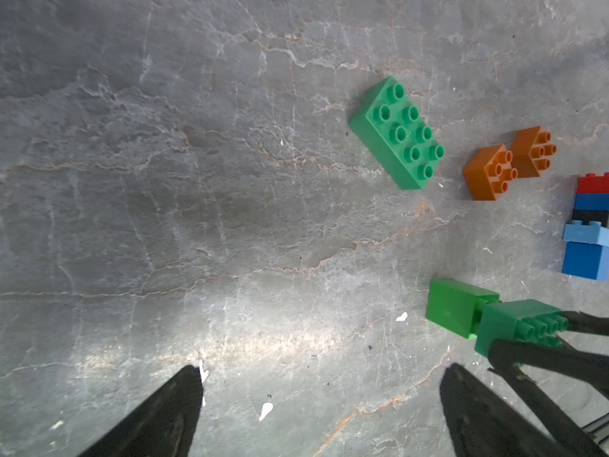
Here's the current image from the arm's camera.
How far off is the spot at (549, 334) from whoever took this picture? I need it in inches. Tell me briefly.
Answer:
In camera coordinates, the spot at (549, 334) has a depth of 6.1 inches.
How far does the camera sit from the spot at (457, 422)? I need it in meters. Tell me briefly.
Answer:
The spot at (457, 422) appears at a camera distance of 0.080 meters.
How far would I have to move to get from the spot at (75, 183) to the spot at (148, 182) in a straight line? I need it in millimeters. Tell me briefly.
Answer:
The distance separating the spot at (75, 183) and the spot at (148, 182) is roughly 26 millimeters.
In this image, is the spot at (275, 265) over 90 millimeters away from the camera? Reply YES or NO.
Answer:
YES
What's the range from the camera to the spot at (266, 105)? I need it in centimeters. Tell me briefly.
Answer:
From the lens, the spot at (266, 105) is about 14.2 centimeters away.
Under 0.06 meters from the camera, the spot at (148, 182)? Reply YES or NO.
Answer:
NO
